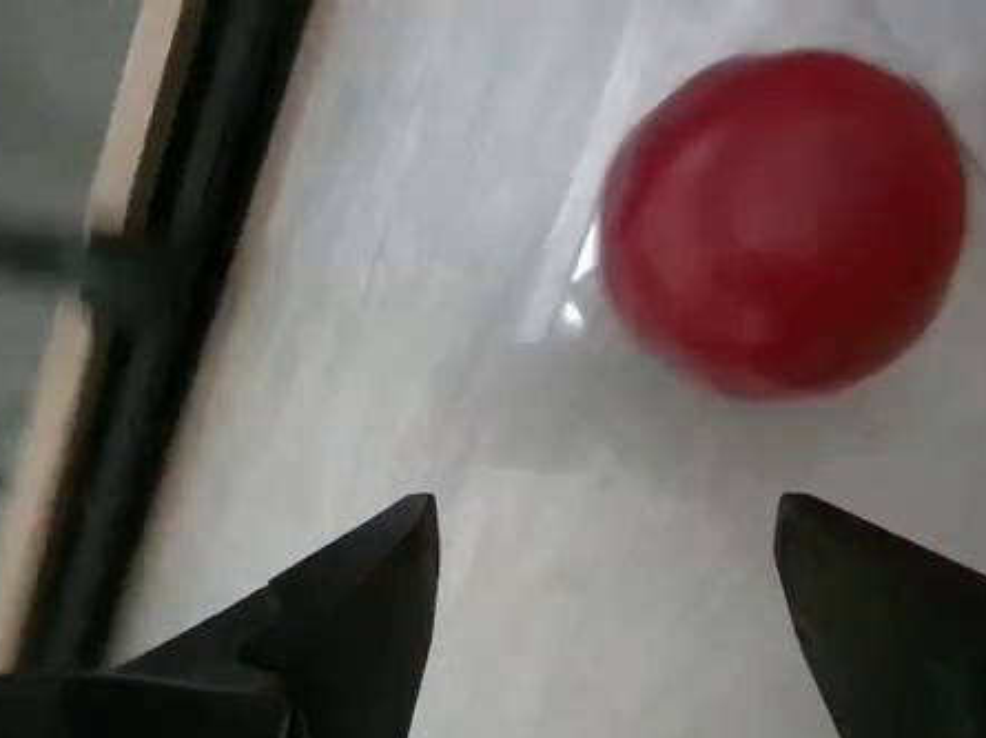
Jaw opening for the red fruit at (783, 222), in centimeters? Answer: The red fruit at (783, 222): about 6.5 cm.
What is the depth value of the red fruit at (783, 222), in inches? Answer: Close to 4.8 in.
